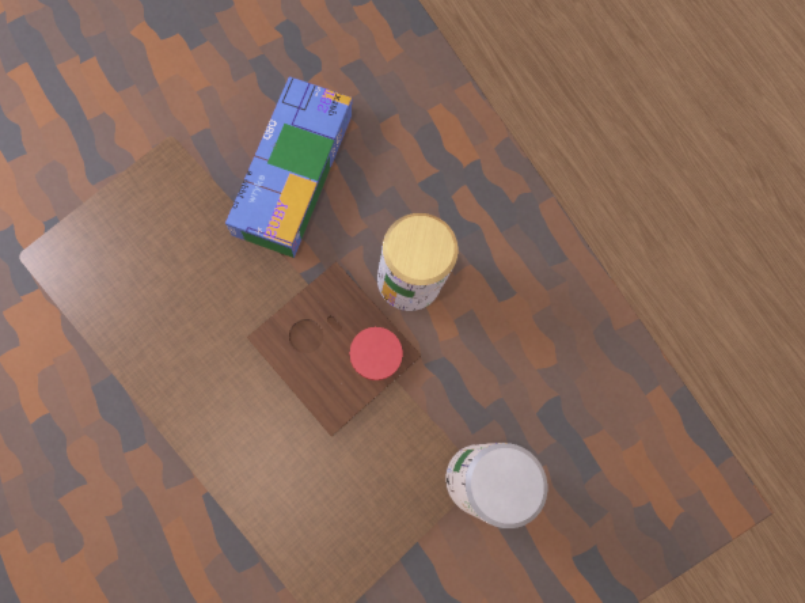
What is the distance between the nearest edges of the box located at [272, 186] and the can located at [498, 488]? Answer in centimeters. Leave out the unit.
25.5

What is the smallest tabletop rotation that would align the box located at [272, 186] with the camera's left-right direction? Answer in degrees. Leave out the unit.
71

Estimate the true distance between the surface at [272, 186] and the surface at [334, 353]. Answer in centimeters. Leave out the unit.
17.9

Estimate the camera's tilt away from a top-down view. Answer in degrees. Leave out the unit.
13

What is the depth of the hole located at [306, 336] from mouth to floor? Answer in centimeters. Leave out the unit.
0.6

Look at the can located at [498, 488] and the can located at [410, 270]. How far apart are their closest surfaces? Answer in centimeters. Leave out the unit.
14.2

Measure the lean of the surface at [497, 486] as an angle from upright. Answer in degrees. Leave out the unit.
90

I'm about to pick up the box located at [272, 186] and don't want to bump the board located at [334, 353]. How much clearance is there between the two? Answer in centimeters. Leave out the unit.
3.3

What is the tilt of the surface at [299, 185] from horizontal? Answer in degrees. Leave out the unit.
0

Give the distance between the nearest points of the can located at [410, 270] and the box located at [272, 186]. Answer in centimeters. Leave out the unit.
8.7

